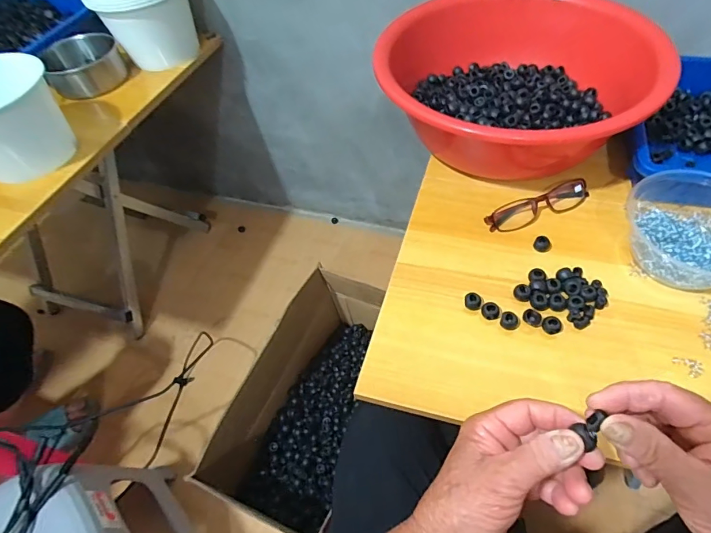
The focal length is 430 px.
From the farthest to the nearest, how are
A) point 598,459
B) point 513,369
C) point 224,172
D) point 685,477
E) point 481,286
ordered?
1. point 224,172
2. point 481,286
3. point 513,369
4. point 598,459
5. point 685,477

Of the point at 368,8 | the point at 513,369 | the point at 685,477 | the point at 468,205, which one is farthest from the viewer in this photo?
the point at 368,8

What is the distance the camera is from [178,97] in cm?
109.3

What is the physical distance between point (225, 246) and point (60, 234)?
0.370 metres

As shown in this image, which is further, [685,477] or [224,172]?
[224,172]

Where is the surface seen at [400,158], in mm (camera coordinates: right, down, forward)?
(107, -250, 981)

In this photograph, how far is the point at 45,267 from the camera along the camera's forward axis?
3.447 feet

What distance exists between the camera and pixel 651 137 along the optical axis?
1.742ft

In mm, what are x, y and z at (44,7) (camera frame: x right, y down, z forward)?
(-587, -491, 855)

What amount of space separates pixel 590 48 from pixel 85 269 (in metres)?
1.212

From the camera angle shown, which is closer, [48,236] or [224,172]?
[48,236]

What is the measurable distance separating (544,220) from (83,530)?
685 mm

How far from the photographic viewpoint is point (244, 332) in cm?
101.8

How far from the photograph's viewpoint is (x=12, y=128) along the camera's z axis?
593mm

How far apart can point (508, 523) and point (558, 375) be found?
17.1 cm

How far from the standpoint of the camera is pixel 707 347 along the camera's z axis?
37.1 centimetres

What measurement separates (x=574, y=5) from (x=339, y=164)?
0.594m

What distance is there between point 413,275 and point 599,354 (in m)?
0.198

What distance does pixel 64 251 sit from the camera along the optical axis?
1090 millimetres

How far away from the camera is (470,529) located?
25.8 cm

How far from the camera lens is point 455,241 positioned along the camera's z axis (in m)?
0.483

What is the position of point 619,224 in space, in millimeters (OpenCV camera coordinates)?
(303, -48, 465)

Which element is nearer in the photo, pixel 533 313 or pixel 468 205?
pixel 533 313
